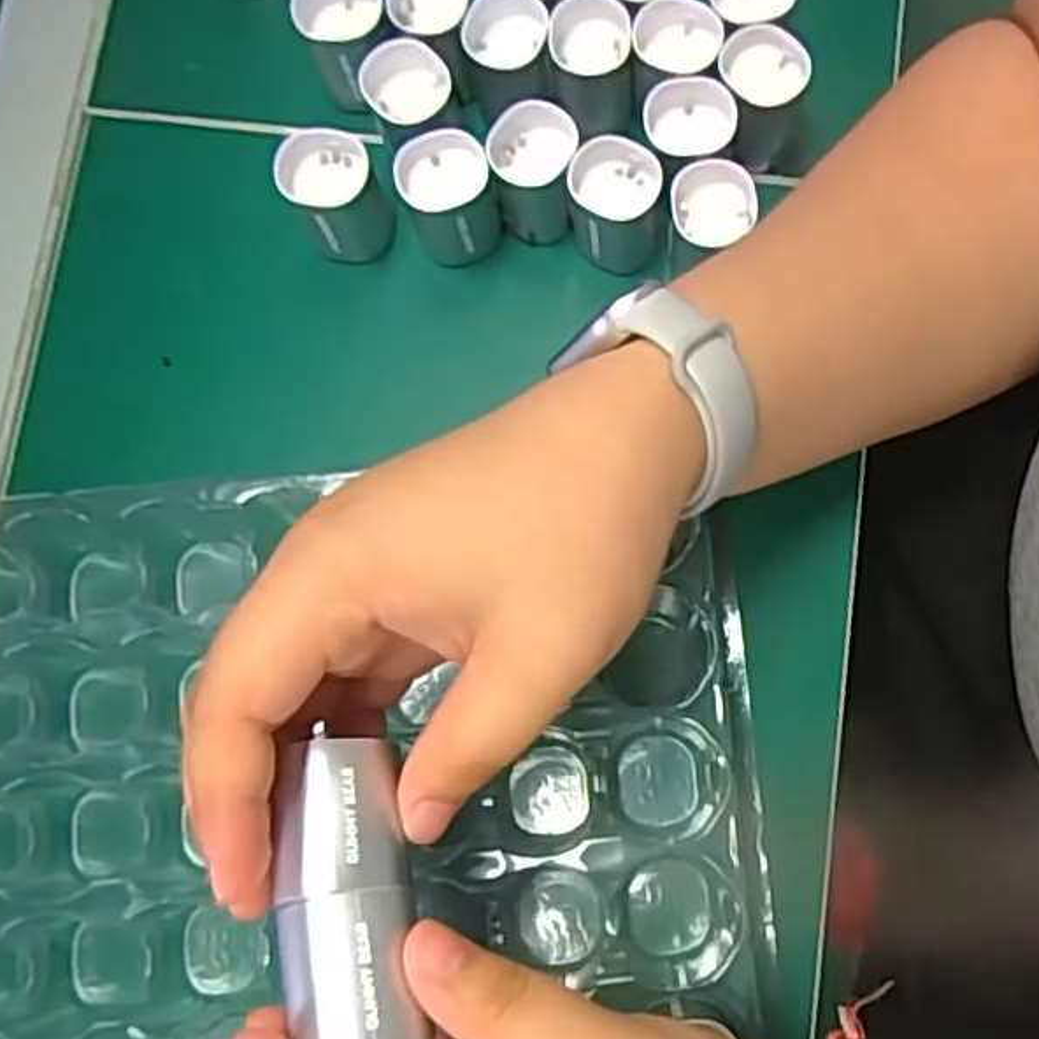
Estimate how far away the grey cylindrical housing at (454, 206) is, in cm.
34.1
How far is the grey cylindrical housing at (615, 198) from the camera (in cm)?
34.0
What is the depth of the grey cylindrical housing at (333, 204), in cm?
34.2
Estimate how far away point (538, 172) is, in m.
0.327
